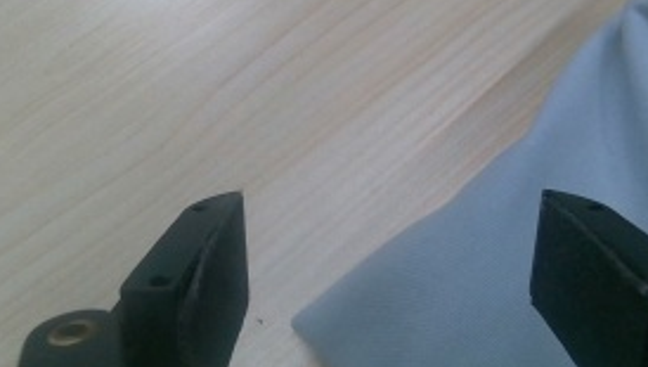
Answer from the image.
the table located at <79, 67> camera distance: 22 cm
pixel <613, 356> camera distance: 7 cm
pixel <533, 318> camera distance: 16 cm
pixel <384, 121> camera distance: 20 cm
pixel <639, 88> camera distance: 20 cm
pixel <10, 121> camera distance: 21 cm
